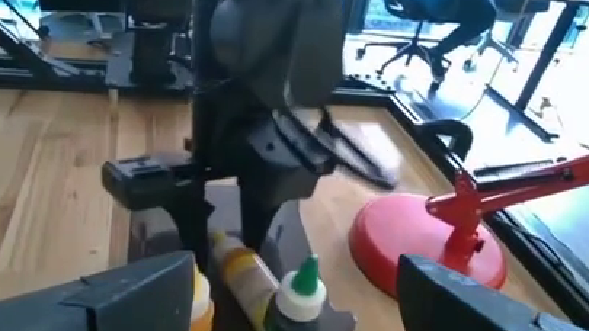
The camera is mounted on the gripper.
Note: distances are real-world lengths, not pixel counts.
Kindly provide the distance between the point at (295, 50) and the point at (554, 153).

roughly 294.3 cm

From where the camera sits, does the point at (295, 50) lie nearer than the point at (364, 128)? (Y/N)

Y

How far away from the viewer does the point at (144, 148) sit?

Depth: 54.2 cm.

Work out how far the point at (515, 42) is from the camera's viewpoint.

Estimated at 375.1 cm.

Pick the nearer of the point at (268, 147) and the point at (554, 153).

Pretty sure it's the point at (268, 147).

